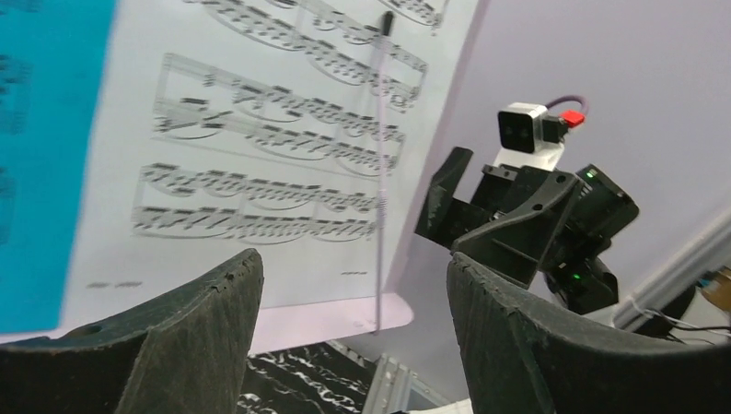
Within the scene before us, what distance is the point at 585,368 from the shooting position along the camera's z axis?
0.06 metres

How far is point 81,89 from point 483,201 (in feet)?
1.11

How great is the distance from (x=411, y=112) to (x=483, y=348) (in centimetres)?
19.0

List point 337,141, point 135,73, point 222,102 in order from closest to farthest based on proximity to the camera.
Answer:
point 135,73 < point 222,102 < point 337,141

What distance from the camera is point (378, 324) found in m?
0.27

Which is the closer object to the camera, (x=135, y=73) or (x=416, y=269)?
(x=135, y=73)

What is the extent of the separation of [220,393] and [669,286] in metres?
0.83

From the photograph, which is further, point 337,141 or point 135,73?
point 337,141

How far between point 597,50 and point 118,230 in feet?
2.27

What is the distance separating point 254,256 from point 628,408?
4.42 inches

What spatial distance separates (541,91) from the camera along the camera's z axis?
0.65 metres

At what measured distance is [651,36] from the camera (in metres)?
0.59

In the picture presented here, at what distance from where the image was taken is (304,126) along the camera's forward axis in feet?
0.70

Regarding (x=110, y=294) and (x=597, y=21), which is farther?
(x=597, y=21)

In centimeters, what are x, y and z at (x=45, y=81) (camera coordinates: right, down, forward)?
(-11.0, -4.3, 13.4)

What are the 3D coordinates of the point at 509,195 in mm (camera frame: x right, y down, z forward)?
(128, -10, 356)

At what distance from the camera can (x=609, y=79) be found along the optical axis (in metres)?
0.62

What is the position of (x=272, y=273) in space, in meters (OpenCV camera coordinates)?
(-0.054, 0.038, 0.228)

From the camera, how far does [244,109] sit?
0.19 meters

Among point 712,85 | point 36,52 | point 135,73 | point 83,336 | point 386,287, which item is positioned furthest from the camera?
point 712,85

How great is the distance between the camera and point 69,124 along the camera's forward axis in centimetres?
14.2

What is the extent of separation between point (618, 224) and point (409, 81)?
28.9cm

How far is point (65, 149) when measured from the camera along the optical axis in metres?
0.14
